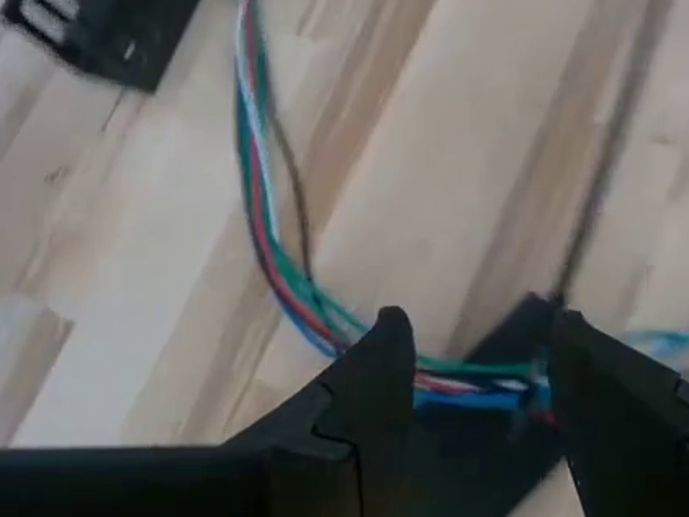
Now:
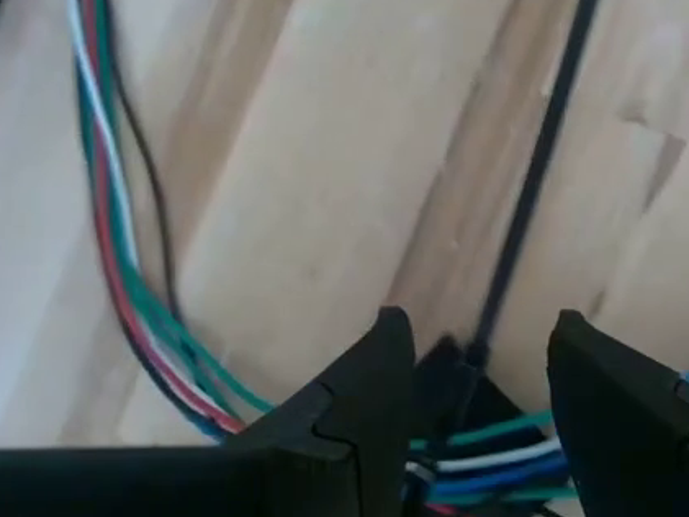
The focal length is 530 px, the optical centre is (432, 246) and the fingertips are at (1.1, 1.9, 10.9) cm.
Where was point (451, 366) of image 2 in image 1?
[535, 312]
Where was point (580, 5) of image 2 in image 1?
[631, 63]
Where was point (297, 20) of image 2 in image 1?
[413, 66]
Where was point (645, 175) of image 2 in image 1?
[672, 180]
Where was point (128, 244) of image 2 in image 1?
[272, 226]
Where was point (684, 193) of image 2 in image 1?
out of view
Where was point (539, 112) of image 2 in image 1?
[596, 134]
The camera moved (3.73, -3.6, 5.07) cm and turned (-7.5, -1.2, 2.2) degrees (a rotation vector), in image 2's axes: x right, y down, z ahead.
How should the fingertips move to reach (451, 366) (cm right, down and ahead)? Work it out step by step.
Same point in image 1: (535, 312)
Lens distortion: small
Without the rotation = (535, 312) rotated by (7.5, 1.2, -2.2) degrees = (547, 238)
Parallax in y = 238 - 366 = -128 px
Pixels from centre = 238 - 246 = -8 px
Depth = (focal length * move down - pixels from centre * move ahead) / parallax = (530 * (-3.6) - (-8) * 5.07) / (-128) = (-1908 - (-40.56)) / (-128) = -1867.44 / (-128) = 14.6 cm
Right of the camera = (x - centre x) * depth / focal length = (451 - 432) * 14.6 / 530 = 0.5 cm
Down from the camera = (y - centre y) * depth / focal length = (366 - 246) * 14.6 / 530 = 3.3 cm
From the fingertips = (right, down, depth) - fingertips = (0.5, 3.3, 14.6) - (1.1, 1.9, 10.9) = (-0.6, 1.4, 3.7) cm
Between the fingers? no
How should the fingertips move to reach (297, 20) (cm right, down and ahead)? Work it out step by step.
Same point in image 1: (413, 66)
Lens distortion: small
Without the rotation = (413, 66) rotated by (7.5, 1.2, -2.2) degrees = (415, -15)
Parallax in x = 415 - 297 = 118 px
Pixels from centre = 415 - 432 = -17 px
Depth = (focal length * move right - pixels from centre * move ahead) / parallax = (530 * 3.73 - (-17) * 5.07) / 118 = (1976.9 - (-86.19)) / 118 = 2063.09 / 118 = 17.5 cm
Right of the camera = (x - centre x) * depth / focal length = (297 - 432) * 17.5 / 530 = -4.5 cm
Down from the camera = (y - centre y) * depth / focal length = (20 - 246) * 17.5 / 530 = -7.5 cm
From the fingertips = (right, down, depth) - fingertips = (-4.5, -7.5, 17.5) - (1.1, 1.9, 10.9) = (-5.6, -9.4, 6.6) cm
Between the fingers? no
